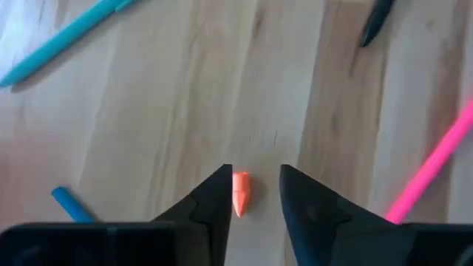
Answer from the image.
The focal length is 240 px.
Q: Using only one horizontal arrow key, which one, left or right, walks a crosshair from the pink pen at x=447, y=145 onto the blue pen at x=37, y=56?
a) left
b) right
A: a
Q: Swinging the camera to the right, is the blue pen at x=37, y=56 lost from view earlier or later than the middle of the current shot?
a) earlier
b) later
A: a
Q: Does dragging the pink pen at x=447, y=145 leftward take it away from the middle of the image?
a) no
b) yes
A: a
